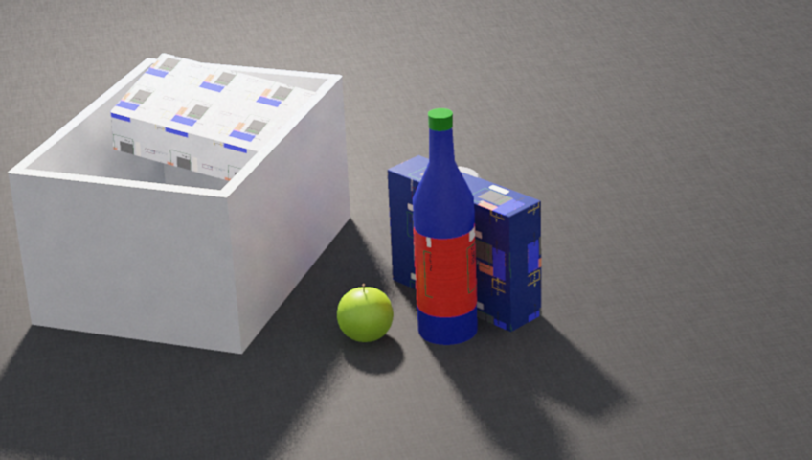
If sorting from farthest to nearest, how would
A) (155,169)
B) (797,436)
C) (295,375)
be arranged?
(155,169) > (295,375) > (797,436)

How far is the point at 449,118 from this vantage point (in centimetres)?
215.4

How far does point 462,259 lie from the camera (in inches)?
87.24

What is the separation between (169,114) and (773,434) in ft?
2.95

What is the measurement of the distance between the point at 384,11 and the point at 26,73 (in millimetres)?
678

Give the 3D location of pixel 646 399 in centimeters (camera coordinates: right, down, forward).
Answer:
(28.6, 20.1, 213.1)

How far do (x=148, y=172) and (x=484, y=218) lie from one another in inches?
23.50

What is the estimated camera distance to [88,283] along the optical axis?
7.523 ft

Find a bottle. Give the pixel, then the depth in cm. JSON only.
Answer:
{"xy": [444, 241], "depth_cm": 219.8}

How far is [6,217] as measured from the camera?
264.7 centimetres

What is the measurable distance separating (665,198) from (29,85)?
1.17m

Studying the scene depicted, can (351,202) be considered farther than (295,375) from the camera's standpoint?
Yes

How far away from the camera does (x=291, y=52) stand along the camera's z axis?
3.20m

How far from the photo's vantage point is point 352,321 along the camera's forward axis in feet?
7.36

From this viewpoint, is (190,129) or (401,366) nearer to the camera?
(401,366)

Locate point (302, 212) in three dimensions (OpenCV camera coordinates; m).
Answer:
(-0.140, -0.024, 2.412)

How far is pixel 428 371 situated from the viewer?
220.8 centimetres

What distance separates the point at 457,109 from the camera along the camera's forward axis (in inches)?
115.70
